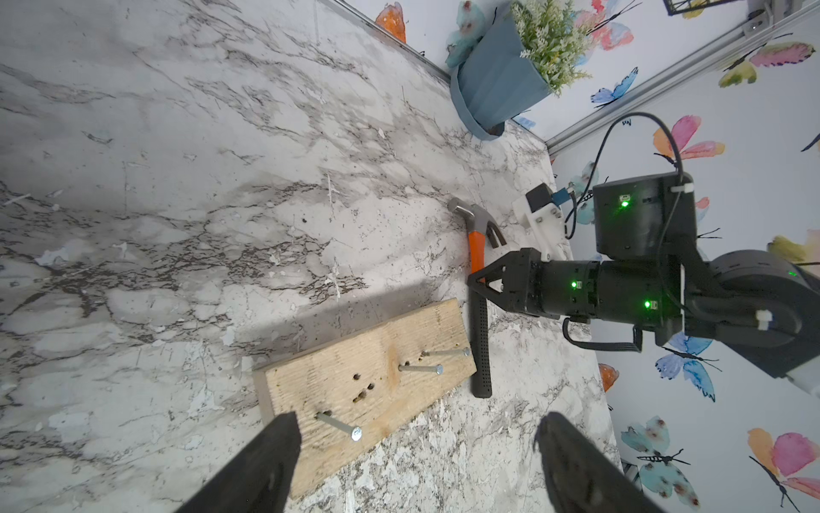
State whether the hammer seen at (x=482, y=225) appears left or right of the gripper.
right
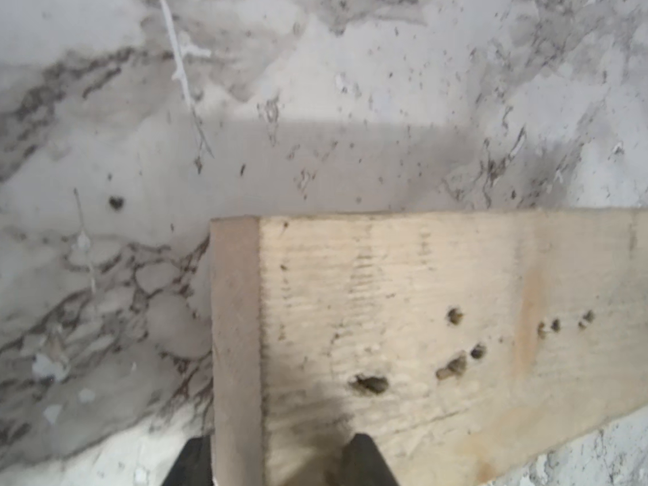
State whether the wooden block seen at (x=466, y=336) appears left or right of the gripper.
right
